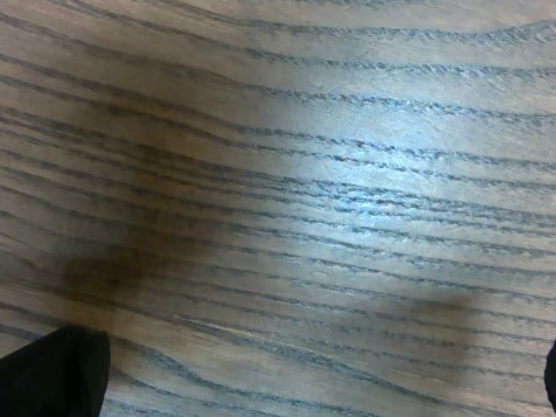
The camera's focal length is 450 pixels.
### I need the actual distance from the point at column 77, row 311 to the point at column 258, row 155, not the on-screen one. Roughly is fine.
58mm

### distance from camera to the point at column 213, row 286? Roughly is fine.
113mm

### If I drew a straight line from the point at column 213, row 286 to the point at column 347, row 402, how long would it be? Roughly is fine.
47mm

